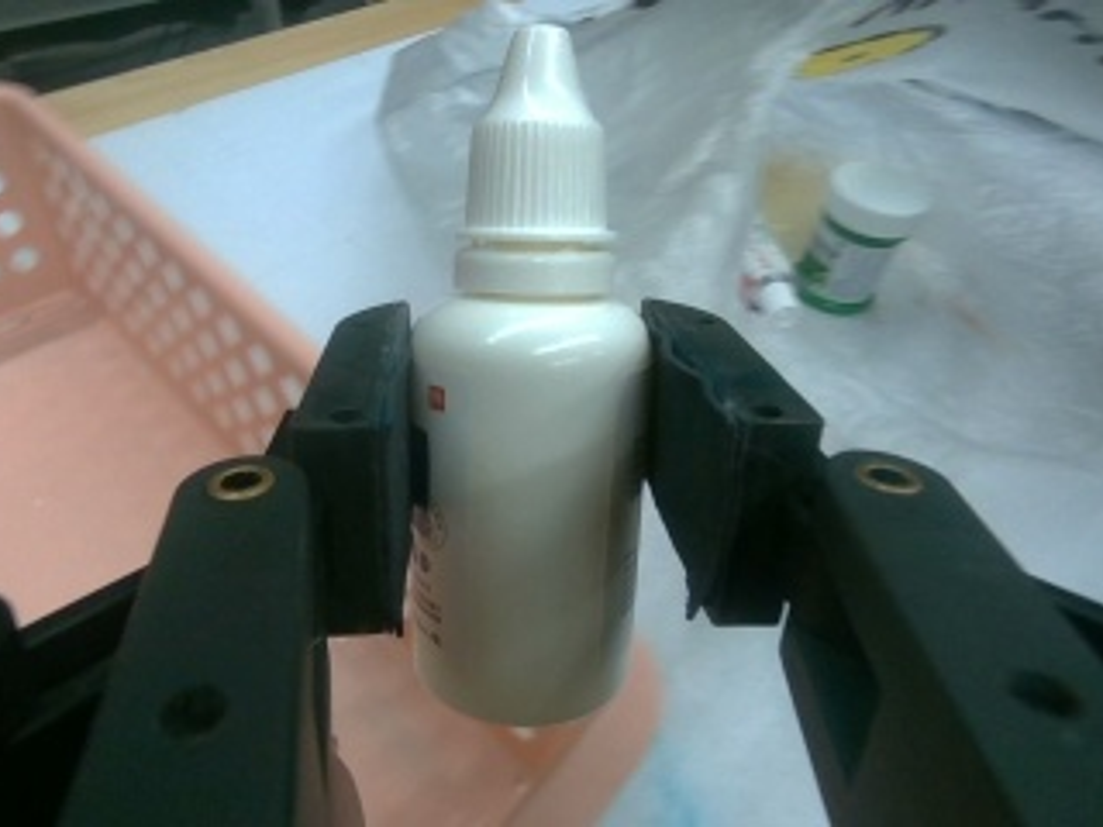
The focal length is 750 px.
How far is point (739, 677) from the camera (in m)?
0.223
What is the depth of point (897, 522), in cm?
6.8
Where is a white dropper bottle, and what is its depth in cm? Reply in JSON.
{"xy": [529, 349], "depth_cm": 9.4}
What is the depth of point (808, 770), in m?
0.206
